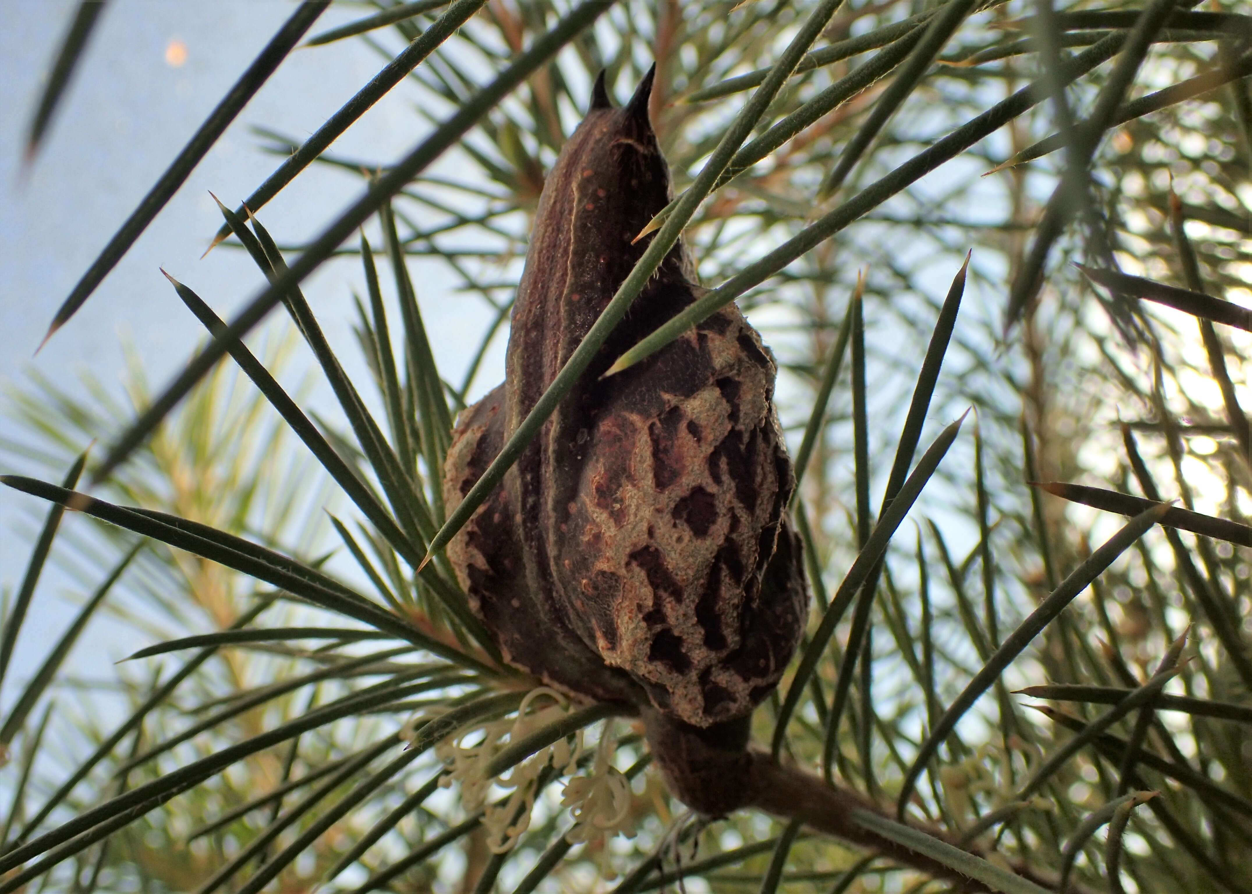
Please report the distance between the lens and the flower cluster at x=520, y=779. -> The estimated depth of the flower cluster at x=520, y=779 from the camera is 2.8 in.
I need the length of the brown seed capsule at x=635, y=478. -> The object referred to as the brown seed capsule at x=635, y=478 is roughly 1.2 in long.
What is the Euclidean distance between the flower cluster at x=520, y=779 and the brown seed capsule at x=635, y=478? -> Measured in 3D, the distance from the flower cluster at x=520, y=779 to the brown seed capsule at x=635, y=478 is 0.8 in.
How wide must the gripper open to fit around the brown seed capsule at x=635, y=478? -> The brown seed capsule at x=635, y=478 is approximately 0.6 in in width.
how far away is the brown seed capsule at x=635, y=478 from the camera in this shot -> Seen from the camera, the brown seed capsule at x=635, y=478 lies at a depth of 2.2 in.
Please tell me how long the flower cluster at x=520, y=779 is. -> In the real world, the longest dimension of the flower cluster at x=520, y=779 is about 0.5 in.
